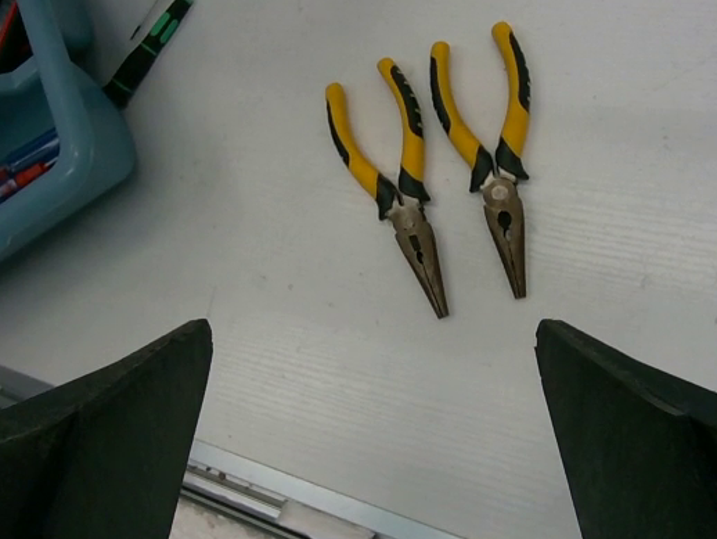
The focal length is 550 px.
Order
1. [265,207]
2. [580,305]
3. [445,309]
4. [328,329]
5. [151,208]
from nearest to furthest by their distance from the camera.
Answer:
[580,305], [445,309], [328,329], [265,207], [151,208]

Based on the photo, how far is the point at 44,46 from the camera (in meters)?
0.334

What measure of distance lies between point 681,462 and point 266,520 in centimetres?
32.7

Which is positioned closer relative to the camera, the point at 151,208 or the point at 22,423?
the point at 22,423

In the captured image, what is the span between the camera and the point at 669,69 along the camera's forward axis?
288 mm

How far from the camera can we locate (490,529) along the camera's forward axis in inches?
11.81

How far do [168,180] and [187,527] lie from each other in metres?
0.239

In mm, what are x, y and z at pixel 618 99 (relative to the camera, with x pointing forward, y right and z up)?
(297, 146, 96)

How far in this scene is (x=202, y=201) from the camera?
0.392 m

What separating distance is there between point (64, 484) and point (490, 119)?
29.5cm

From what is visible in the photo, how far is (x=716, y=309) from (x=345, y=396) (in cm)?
21.0

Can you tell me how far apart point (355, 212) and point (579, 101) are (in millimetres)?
149

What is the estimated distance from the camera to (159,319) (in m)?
0.395

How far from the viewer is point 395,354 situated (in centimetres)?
32.9

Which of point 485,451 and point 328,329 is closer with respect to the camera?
point 485,451

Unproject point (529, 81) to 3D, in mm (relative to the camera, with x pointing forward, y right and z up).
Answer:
(307, 99, 109)

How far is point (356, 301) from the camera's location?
342 millimetres

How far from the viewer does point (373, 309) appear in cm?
33.7

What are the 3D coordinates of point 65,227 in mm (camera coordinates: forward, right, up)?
(437, -233, 33)

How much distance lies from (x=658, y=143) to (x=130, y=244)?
0.359m

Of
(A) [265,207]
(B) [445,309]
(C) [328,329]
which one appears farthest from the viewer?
(A) [265,207]

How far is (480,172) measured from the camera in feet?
1.011
